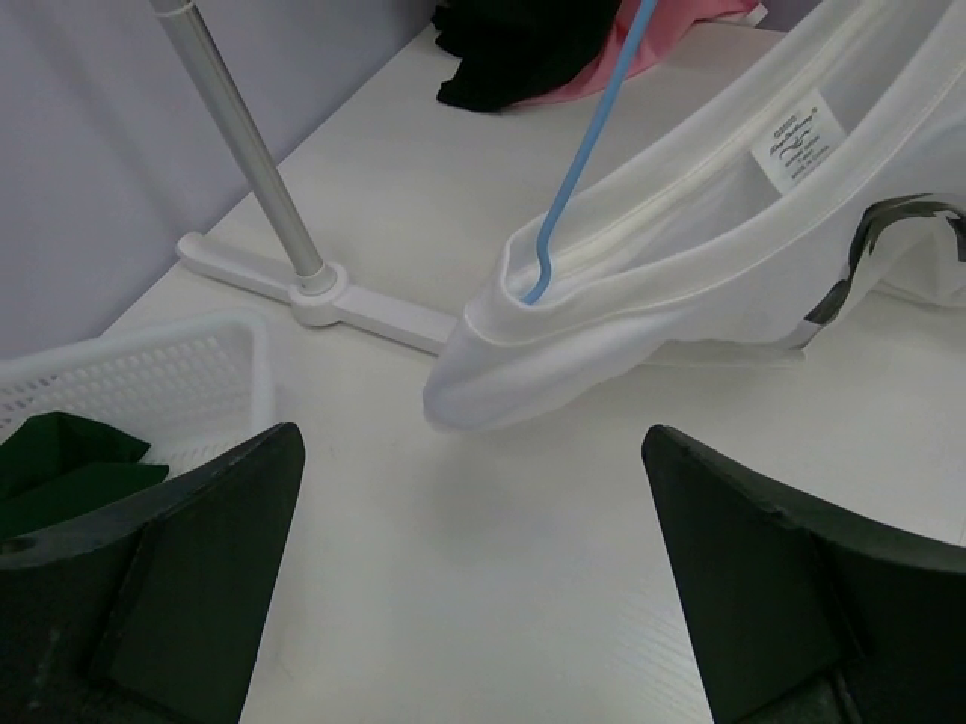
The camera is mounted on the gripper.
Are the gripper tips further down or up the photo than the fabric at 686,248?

In the photo, the gripper tips appear further down.

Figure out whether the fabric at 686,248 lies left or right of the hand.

For the fabric at 686,248, it's right.

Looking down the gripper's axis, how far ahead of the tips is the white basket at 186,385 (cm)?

Approx. 19.9cm.

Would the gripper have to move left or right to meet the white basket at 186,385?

Left, no doubt.

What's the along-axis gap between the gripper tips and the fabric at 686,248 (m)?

Approx. 0.094m.

